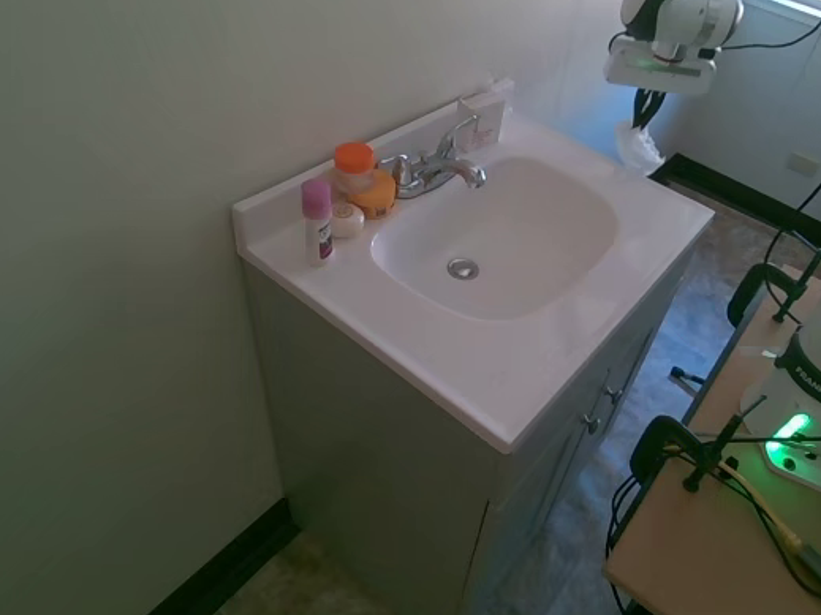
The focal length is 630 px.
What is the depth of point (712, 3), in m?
0.93
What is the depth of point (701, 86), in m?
1.14
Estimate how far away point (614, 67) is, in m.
1.12
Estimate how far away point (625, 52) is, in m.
1.10
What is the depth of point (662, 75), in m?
1.13
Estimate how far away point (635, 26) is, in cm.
94.4
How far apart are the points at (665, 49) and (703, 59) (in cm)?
7.6
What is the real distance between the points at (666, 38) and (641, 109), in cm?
23.3
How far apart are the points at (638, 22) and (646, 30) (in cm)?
1.7
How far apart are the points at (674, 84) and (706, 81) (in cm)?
5.6
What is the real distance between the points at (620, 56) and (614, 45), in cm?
2.3
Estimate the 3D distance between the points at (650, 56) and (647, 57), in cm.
0.6
